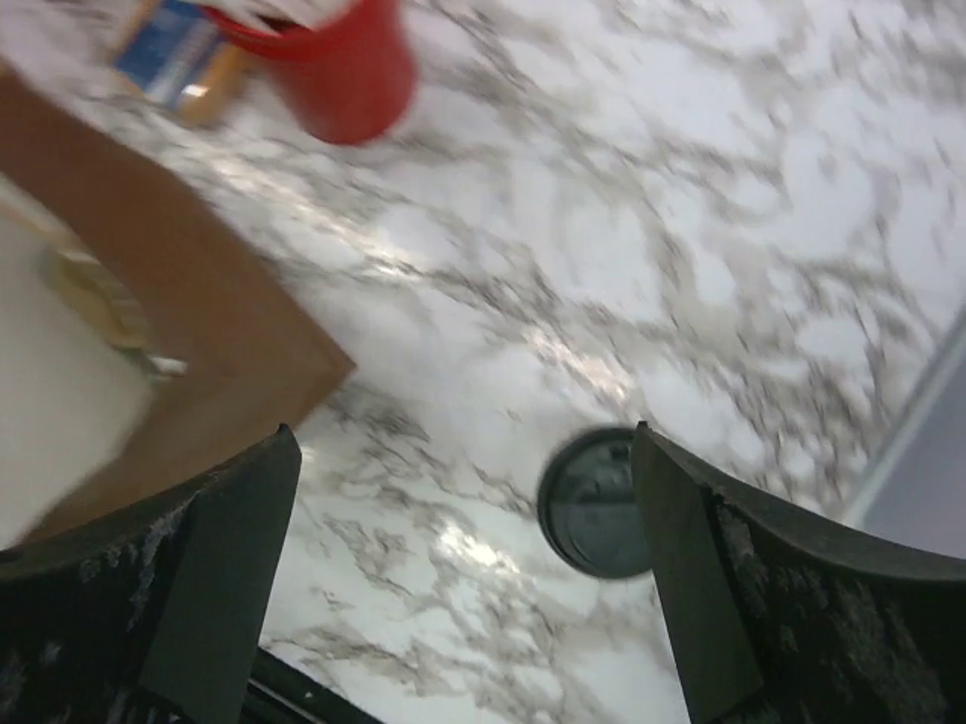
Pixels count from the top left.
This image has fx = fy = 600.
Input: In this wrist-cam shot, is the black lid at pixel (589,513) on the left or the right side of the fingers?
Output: Right
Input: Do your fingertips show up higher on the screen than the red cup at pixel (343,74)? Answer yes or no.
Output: No
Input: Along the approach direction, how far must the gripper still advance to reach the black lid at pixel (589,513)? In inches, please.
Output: 2.8 inches
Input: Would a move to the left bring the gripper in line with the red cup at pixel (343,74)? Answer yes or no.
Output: Yes
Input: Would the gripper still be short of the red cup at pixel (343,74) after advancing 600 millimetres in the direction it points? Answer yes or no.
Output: No
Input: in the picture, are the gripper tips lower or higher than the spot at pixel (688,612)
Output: Higher
